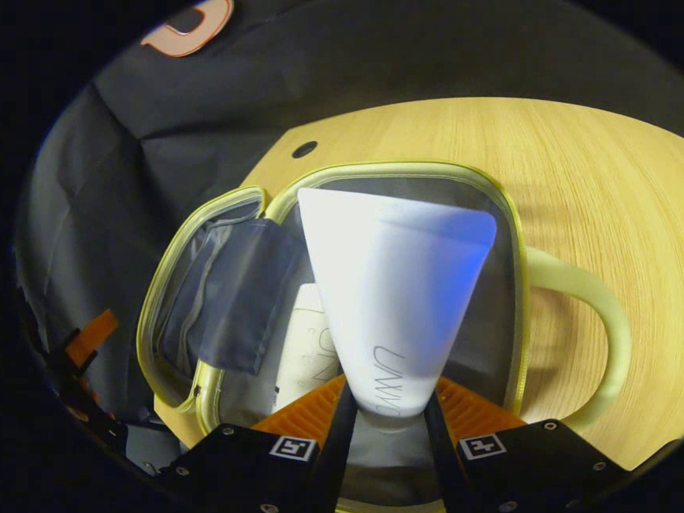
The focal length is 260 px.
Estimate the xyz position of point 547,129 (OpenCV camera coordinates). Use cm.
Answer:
(26.3, -20.2, 21.2)

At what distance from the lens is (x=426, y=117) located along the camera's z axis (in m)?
0.32

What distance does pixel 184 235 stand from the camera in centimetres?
29.9

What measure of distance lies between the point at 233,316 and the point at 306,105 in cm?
47.7

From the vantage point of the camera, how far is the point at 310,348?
0.485 feet

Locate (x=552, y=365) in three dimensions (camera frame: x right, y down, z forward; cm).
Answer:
(14.9, 9.1, 11.9)

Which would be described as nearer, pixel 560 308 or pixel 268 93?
pixel 560 308

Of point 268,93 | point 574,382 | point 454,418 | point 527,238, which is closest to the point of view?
point 454,418

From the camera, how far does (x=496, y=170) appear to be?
22.3 cm

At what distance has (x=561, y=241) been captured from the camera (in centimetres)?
15.8

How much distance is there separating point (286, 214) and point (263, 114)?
16.79 inches

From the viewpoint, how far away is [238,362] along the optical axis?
0.16m

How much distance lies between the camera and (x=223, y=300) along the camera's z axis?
0.17 meters

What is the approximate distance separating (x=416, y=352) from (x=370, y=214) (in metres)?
0.05

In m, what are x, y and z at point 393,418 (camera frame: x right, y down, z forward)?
(0.022, 0.093, 0.101)

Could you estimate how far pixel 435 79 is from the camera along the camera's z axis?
297 millimetres

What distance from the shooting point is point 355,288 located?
0.218 feet

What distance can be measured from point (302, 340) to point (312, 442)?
8.8cm

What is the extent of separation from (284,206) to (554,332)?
253 mm

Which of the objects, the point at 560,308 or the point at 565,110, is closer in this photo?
the point at 560,308

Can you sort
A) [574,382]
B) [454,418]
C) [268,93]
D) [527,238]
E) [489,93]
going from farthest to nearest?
[268,93], [489,93], [527,238], [574,382], [454,418]

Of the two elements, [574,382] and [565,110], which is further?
[565,110]

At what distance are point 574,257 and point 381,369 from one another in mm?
198
